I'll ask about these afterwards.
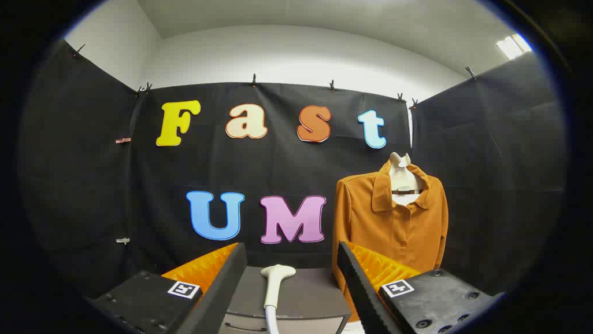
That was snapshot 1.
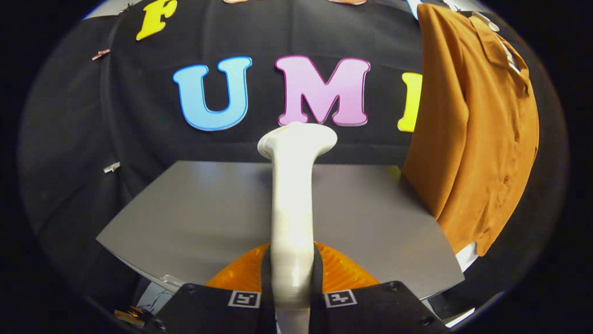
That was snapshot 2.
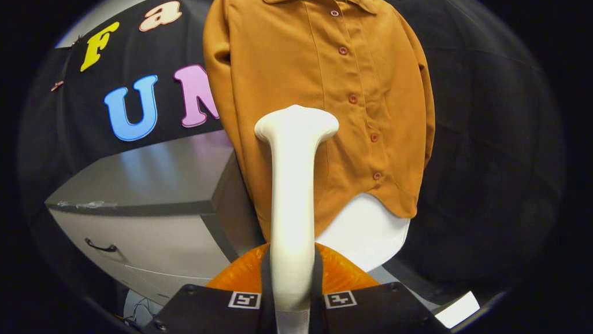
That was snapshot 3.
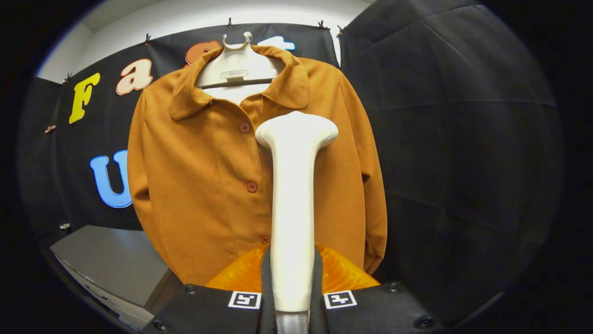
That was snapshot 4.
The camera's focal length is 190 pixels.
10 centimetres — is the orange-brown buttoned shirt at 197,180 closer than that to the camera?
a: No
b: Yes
a
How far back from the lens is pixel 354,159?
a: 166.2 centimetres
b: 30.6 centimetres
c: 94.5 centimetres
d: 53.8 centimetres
b
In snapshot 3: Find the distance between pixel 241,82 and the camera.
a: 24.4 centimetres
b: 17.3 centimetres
a
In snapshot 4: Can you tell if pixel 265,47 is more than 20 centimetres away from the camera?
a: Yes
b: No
a
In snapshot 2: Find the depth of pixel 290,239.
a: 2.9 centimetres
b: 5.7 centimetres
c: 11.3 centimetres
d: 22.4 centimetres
c
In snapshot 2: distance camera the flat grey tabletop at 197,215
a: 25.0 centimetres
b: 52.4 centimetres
a
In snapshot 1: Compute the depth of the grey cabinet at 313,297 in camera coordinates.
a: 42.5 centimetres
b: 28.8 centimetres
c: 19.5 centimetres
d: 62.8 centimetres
a
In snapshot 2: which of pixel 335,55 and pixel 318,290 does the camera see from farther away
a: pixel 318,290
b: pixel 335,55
b
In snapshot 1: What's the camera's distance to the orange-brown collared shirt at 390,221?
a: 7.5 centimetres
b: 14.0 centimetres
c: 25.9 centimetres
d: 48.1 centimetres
d
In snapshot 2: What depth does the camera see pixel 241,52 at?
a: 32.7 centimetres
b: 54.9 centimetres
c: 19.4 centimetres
b
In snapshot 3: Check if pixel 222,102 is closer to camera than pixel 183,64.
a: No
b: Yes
b
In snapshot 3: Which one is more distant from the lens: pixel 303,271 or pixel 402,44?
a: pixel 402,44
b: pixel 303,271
a
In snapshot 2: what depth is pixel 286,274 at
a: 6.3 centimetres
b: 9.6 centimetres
b
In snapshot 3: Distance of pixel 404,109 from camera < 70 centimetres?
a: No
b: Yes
b
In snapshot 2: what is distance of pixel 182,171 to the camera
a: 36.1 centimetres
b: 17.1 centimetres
a
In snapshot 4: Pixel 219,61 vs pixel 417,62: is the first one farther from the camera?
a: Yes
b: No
b
